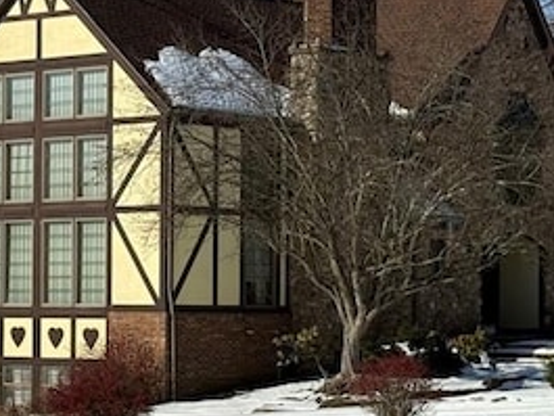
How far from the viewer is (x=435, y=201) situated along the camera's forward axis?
3166cm

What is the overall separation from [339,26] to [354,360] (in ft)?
25.2

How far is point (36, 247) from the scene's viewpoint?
115 feet

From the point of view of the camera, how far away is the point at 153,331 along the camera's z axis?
33.2 m

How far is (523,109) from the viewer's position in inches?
1384

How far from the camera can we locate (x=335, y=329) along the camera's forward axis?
35.5m

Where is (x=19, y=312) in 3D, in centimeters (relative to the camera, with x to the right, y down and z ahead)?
(-520, 212, 3516)

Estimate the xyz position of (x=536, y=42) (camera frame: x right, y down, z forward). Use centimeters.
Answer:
(604, -385, 4054)

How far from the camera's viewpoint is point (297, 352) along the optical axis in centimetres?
3473

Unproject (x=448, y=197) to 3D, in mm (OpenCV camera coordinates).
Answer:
(3121, -190, 31664)

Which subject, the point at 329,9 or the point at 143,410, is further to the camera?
the point at 329,9

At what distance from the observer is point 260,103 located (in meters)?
33.1

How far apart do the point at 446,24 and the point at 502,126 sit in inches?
179

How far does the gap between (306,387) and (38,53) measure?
8.85m

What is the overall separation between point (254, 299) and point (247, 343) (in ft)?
3.17

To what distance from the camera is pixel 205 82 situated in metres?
34.3

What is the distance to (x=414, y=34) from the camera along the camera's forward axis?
127 ft

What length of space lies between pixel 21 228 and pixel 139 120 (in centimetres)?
379

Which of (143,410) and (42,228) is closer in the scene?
(143,410)

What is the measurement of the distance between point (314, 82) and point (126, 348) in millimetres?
6155
